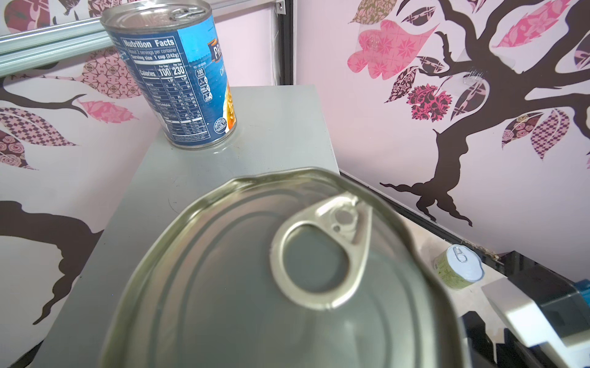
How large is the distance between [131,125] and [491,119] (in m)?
0.71

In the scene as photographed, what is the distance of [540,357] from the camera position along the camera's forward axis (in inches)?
6.94

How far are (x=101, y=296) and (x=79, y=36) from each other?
32.5cm

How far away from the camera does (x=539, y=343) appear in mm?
144

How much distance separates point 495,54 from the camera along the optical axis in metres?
0.36

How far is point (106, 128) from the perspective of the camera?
36.9cm

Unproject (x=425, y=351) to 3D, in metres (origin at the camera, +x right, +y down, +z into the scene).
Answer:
(0.040, 0.053, 0.066)

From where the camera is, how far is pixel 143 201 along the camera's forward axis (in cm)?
18.8

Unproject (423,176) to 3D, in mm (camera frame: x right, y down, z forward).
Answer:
(341, 3, 565)

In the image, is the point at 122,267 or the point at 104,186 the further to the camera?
the point at 104,186

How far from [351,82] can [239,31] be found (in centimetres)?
29.6

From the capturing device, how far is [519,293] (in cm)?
15.2

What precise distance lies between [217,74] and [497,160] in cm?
56.2

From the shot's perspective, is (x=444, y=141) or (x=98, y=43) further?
(x=444, y=141)

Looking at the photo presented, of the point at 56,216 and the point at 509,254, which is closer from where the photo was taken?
the point at 56,216

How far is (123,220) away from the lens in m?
0.18

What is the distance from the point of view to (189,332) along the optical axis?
2.88 inches
